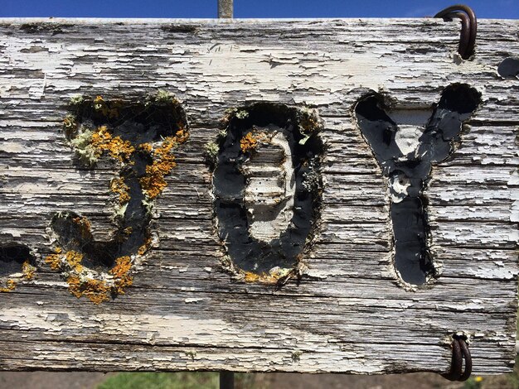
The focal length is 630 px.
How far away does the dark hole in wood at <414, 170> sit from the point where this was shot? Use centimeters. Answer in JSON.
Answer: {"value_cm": 26.9}
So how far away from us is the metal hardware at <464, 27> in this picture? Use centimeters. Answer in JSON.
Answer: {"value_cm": 26.3}
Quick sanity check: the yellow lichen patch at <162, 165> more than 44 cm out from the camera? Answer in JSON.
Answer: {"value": false}
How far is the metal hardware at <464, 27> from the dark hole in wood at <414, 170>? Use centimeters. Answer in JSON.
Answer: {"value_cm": 6.3}
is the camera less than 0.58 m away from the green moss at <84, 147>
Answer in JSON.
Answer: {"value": true}
